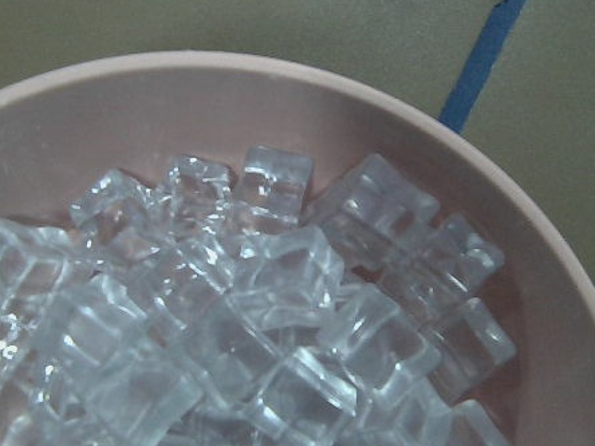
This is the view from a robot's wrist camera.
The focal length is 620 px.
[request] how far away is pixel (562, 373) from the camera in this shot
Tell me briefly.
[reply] Looking through the camera, pixel (562, 373) is about 0.157 meters away.
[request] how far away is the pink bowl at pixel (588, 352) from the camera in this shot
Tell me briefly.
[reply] Looking through the camera, the pink bowl at pixel (588, 352) is about 0.143 meters away.
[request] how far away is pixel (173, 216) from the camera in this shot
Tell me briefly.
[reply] Looking through the camera, pixel (173, 216) is about 0.190 meters away.
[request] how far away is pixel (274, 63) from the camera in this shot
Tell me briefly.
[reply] Looking through the camera, pixel (274, 63) is about 0.136 meters away.
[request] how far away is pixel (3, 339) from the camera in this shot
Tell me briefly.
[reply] Looking through the camera, pixel (3, 339) is about 0.182 meters away.
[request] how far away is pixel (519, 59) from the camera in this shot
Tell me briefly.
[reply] Looking through the camera, pixel (519, 59) is about 0.233 meters away.
